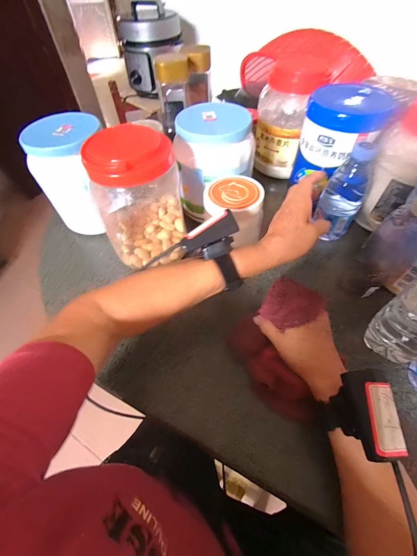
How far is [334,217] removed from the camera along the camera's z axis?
1.365 ft

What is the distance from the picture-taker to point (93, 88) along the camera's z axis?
1.747 metres

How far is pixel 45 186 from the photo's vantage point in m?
0.439

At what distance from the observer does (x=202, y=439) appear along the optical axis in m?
0.295

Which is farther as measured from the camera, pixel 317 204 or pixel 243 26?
pixel 243 26

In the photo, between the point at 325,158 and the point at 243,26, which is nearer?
the point at 325,158

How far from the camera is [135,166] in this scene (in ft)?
1.007

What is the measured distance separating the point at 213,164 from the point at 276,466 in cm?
41.6

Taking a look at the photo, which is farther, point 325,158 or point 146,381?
point 325,158

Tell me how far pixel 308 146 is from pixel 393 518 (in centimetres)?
47.6

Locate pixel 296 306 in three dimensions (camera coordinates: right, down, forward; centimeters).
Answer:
(10.6, 3.4, 30.0)

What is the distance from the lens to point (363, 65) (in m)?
0.674

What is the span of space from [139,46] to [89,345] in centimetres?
117.8

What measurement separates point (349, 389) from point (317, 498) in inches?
4.89

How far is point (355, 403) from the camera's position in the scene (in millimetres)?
227

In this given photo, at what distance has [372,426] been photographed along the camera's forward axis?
0.210m

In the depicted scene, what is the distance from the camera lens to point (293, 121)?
1.552ft

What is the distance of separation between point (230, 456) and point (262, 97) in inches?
24.04

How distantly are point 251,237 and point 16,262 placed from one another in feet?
5.045

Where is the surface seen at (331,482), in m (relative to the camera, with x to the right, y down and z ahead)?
(0.127, 0.212, 0.257)

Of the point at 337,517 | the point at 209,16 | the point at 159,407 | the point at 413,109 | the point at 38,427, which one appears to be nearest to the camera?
the point at 38,427

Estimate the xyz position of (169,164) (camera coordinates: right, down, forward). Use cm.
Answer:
(-5.3, -15.3, 33.4)

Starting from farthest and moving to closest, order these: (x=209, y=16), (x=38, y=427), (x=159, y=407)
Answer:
1. (x=209, y=16)
2. (x=159, y=407)
3. (x=38, y=427)
